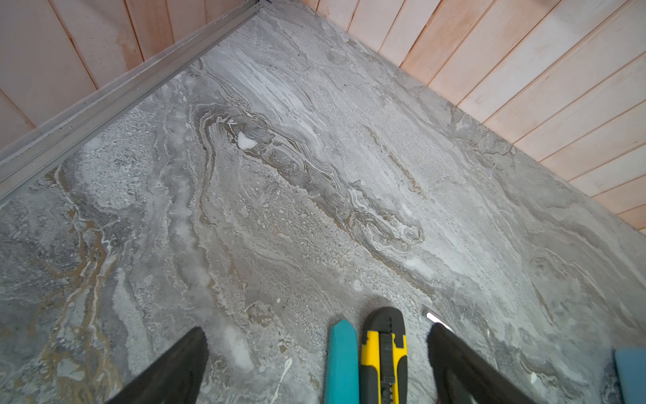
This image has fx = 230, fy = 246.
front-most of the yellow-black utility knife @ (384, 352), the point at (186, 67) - The yellow-black utility knife @ (384, 352).
